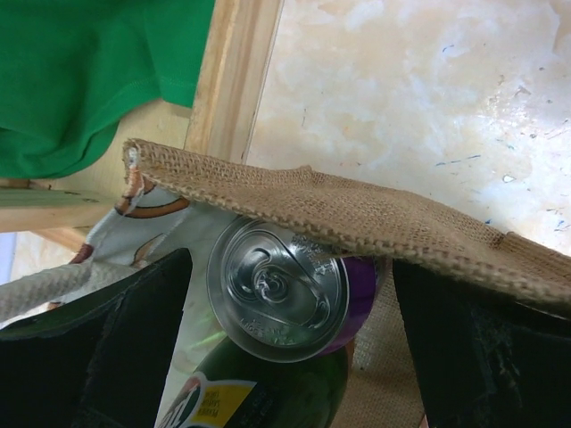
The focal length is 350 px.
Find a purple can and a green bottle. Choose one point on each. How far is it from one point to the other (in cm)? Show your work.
Purple can: at (292, 302), depth ≈ 11.8 cm
Green bottle: at (236, 390), depth ≈ 12.9 cm
Gap in the image plane ≈ 4.1 cm
Depth gap = 12.9 − 11.8 = 1.1 cm
Total distance = √(gap in the image plane² + depth gap²) = √(4.1² + 1.1²) = 4.2 cm
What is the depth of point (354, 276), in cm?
11.4
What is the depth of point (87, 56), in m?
0.252
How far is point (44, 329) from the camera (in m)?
0.069
